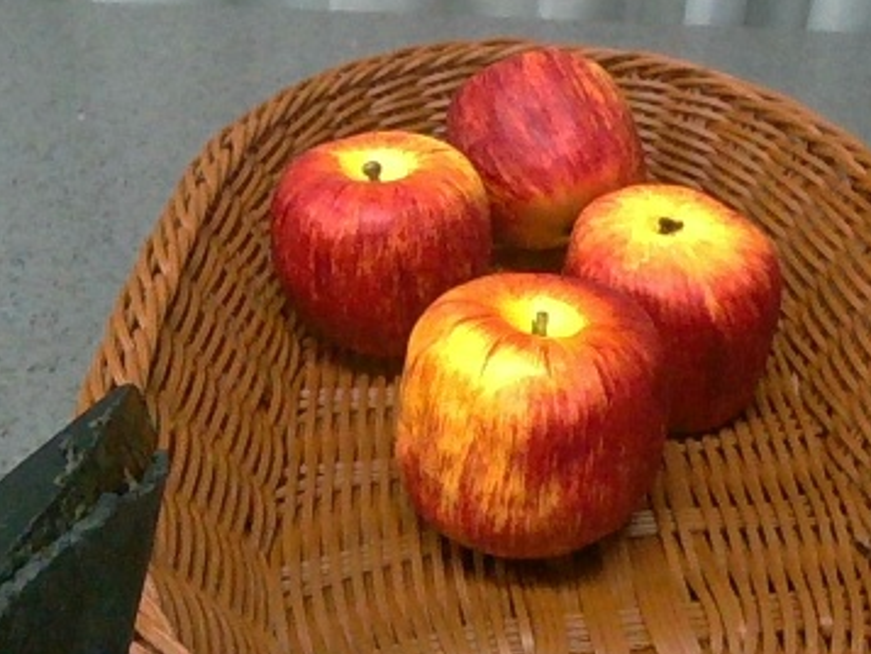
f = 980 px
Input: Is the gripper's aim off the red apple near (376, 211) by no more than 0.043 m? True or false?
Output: False
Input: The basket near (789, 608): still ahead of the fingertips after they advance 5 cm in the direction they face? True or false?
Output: True
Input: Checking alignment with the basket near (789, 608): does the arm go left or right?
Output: Right
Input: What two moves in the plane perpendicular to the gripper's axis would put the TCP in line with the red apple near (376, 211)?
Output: Left 1.3 in, down 3.2 in
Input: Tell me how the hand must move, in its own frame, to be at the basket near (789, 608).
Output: Right 3.0 in, down 5.6 in, forward 3.2 in
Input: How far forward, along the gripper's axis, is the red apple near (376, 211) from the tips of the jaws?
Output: 6.8 in
